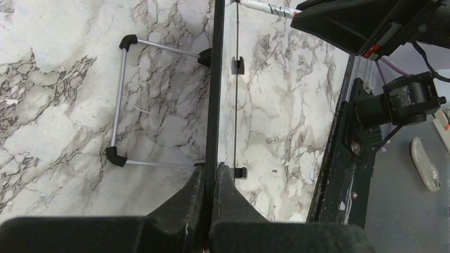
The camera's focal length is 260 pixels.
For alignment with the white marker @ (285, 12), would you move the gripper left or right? Right
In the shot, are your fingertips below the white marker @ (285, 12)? Yes
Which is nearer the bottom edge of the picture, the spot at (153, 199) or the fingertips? The spot at (153, 199)
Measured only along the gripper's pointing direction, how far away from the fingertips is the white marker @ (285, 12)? 8.1 in
